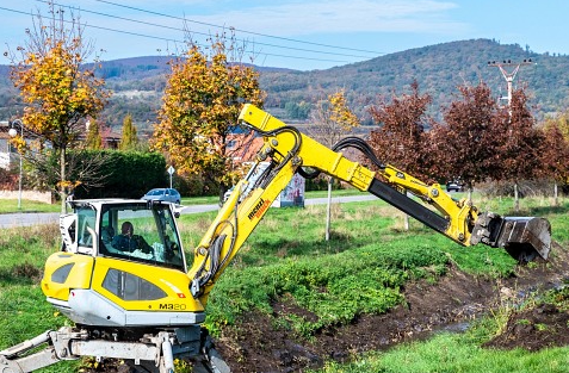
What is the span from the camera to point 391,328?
22386mm

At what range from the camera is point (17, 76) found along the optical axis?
22358 mm

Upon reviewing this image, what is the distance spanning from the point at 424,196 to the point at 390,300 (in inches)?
354

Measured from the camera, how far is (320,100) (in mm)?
37145

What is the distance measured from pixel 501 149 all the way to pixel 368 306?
58.3 feet

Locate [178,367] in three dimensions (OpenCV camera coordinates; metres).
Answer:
(-1.86, 3.18, 15.31)

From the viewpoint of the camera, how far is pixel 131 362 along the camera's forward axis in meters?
14.6

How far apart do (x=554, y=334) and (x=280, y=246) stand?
505 inches

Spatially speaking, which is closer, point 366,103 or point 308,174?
point 308,174

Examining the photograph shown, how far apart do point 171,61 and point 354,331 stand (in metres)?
10.8

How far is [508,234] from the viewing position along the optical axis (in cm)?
1531

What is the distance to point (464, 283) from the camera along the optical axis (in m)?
27.6

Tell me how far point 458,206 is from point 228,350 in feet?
19.4

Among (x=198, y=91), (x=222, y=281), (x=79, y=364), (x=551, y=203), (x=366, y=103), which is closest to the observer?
(x=79, y=364)

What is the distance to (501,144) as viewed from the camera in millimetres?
38956

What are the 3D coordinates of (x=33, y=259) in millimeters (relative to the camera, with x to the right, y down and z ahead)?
(-6435, 1869, 22389)

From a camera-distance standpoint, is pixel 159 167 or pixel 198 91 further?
pixel 159 167

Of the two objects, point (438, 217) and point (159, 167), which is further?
point (159, 167)

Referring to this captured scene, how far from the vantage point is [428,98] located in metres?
36.5

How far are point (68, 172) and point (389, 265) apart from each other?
9.63 meters

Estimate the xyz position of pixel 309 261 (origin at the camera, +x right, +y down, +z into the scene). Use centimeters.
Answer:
(71, 213, 2490)

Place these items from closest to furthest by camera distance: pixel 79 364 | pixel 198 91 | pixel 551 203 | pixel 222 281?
pixel 79 364 < pixel 222 281 < pixel 198 91 < pixel 551 203

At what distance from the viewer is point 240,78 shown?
27185 mm
